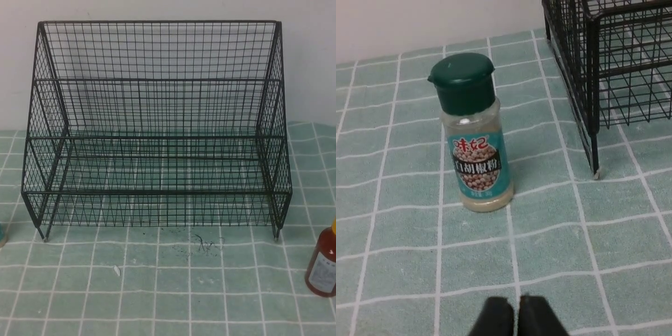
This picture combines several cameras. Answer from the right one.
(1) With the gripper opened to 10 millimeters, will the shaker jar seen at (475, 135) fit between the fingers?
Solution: No
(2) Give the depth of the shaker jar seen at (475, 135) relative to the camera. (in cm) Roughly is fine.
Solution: 30 centimeters from the camera.
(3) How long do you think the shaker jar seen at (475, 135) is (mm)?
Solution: My estimate is 105 millimeters.
